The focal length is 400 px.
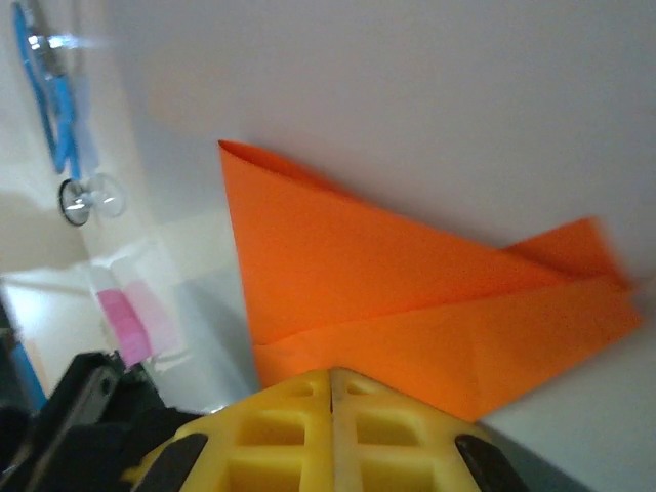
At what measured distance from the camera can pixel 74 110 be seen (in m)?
0.310

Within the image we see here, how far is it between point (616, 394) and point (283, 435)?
52mm

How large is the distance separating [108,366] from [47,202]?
587 mm

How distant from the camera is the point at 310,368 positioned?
0.342ft

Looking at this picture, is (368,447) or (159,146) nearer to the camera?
(368,447)

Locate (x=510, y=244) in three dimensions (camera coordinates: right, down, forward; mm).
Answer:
(25, 0, 53)

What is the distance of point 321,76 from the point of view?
7.3cm

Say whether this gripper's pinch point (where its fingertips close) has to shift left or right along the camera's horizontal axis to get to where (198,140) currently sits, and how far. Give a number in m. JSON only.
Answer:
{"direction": "left", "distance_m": 0.043}

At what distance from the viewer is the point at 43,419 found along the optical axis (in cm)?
13.2

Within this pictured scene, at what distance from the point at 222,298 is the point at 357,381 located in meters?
0.090

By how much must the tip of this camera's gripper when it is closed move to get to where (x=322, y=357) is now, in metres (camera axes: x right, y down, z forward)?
(-0.002, -0.006, 0.005)

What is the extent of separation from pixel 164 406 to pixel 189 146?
107 mm

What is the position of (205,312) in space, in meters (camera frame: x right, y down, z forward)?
(-0.056, 0.030, 0.186)

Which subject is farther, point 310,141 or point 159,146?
point 159,146

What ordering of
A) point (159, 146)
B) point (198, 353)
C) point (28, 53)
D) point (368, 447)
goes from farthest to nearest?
point (28, 53) > point (198, 353) > point (159, 146) > point (368, 447)

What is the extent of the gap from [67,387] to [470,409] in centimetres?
14.0

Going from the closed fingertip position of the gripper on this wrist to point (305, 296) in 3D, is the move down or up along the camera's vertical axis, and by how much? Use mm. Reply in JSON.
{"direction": "up", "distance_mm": 22}

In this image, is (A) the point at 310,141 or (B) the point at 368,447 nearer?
(B) the point at 368,447

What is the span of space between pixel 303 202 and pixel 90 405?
0.388 feet

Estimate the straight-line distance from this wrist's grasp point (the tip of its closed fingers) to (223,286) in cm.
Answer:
7.4

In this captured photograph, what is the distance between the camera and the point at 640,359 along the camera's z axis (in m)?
0.045

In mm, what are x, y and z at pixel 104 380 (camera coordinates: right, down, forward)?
(-84, 51, 151)

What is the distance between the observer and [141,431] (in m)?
0.125

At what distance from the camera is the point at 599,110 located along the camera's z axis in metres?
0.041

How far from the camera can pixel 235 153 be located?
0.103 m

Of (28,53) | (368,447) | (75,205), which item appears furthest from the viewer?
(28,53)

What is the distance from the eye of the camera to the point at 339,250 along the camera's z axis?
0.267ft
